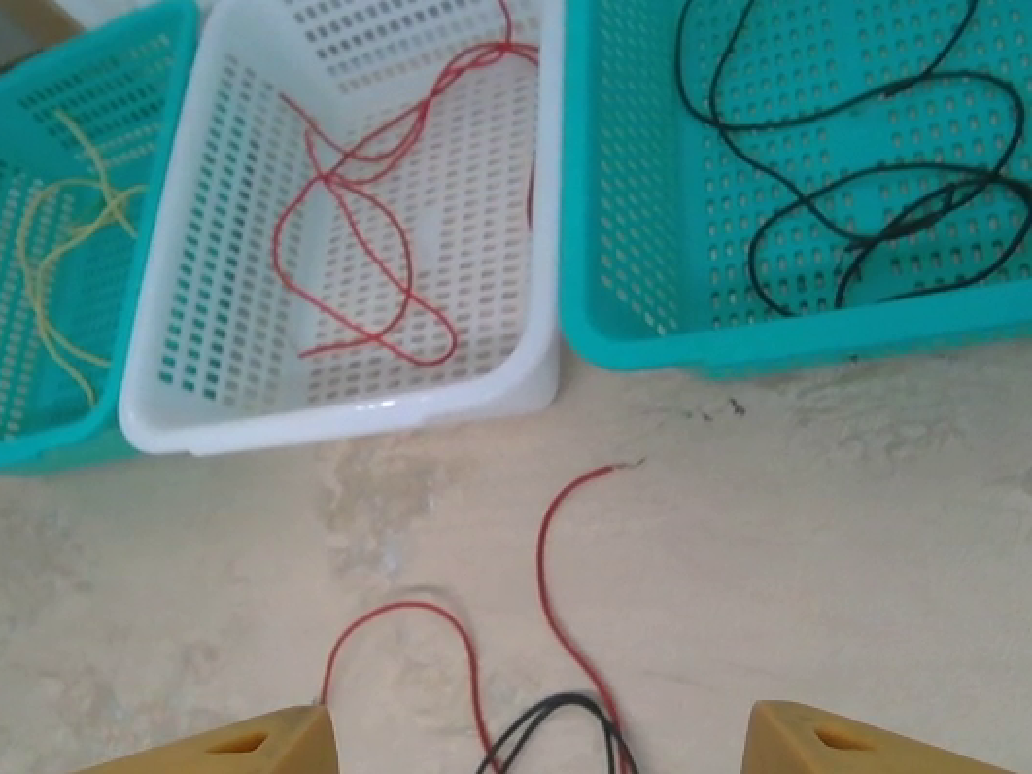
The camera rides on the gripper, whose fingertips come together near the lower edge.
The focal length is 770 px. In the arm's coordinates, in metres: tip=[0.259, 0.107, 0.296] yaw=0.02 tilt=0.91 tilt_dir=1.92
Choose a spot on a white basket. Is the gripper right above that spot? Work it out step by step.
White basket: pixel (220, 380)
Spot straight below the gripper: (791, 757)
Offset right in the picture ≈ -0.310 m
Offset up in the picture ≈ 0.216 m
Picture right, in the arm's axes = (cos(yaw), sin(yaw)) = (cos(0.02), sin(0.02)) = (1.000, 0.020)
Picture up, in the arm's axes = (-sin(yaw), cos(yaw)) = (-0.020, 1.000)
Move = offset right · picture right + offset up · picture up = -0.310 · (1.000, 0.020) + 0.216 · (-0.020, 1.000) = (-0.314, 0.210) m
Goal = tip + move = (0.259, 0.107) + (-0.314, 0.210) = (-0.055, 0.317) m
Distance to move = √((-0.314)² + 0.210²) = 0.378 m
Lined up (within 0.02 m)? 0.378 ≥ 0.02, so no
